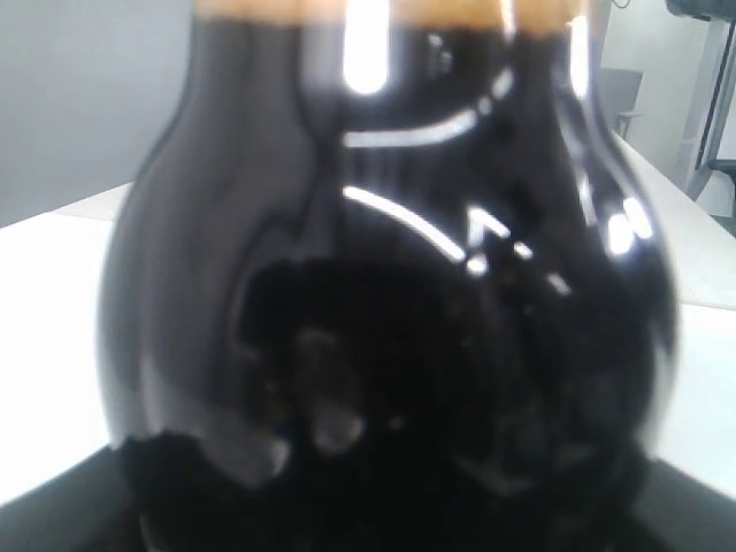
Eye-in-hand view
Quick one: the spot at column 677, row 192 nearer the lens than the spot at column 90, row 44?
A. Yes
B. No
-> A
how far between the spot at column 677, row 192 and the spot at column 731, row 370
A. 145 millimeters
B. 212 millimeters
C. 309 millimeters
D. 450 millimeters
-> D
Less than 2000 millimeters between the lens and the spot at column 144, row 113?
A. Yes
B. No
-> A
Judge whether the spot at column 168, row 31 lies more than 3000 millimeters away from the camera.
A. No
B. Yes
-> A
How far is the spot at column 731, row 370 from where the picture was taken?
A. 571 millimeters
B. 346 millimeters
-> B
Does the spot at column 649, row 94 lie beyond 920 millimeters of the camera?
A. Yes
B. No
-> A
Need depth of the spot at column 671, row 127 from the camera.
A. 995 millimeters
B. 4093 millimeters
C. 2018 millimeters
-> C
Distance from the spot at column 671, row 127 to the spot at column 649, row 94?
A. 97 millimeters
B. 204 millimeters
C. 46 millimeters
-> B
